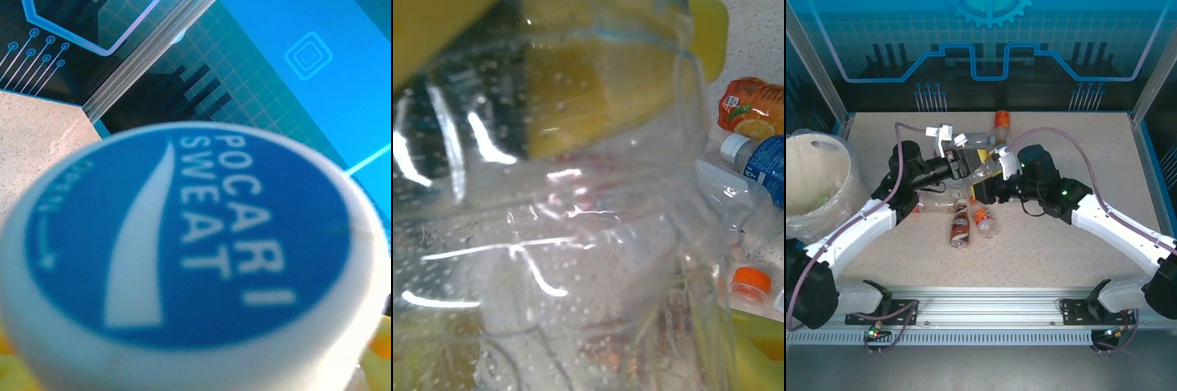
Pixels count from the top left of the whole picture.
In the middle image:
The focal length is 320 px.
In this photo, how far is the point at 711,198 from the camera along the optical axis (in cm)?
27.6

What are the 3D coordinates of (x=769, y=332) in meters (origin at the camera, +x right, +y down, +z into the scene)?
(0.039, 0.030, 0.069)

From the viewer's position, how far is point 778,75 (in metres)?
0.414

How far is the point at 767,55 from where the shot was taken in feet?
1.436

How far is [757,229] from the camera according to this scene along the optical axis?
0.271 m

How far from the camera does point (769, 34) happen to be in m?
0.455

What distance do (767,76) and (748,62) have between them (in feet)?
0.137

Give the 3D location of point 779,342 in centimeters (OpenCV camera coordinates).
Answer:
(4.0, 3.1, 6.6)

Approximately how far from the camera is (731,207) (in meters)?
0.263

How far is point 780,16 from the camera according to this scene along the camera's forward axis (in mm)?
465

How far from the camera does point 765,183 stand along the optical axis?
11.79 inches

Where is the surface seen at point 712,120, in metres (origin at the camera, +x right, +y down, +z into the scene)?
(0.164, -0.100, 0.423)

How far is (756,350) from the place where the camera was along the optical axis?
6.1 centimetres

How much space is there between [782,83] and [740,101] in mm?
109
